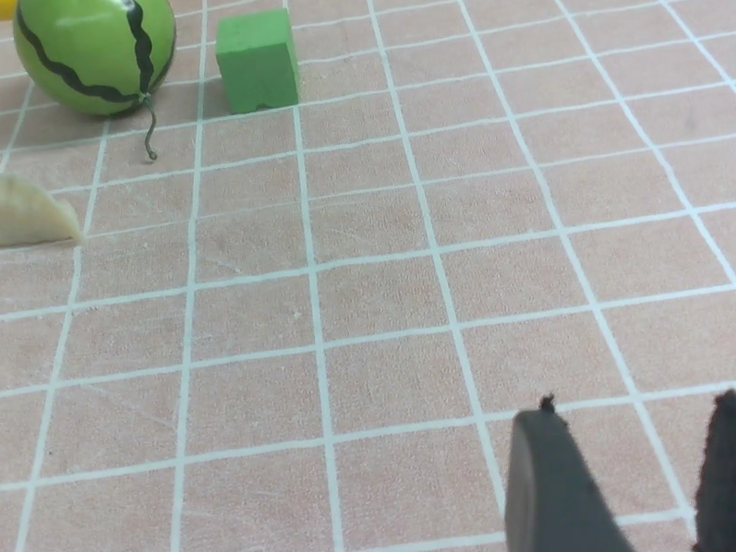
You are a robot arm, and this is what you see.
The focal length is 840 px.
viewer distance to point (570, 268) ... 31.6 cm
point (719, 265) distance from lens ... 30.9 cm
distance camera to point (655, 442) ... 26.0 cm
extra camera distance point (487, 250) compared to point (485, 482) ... 7.2 cm
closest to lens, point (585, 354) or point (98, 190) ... Point (585, 354)
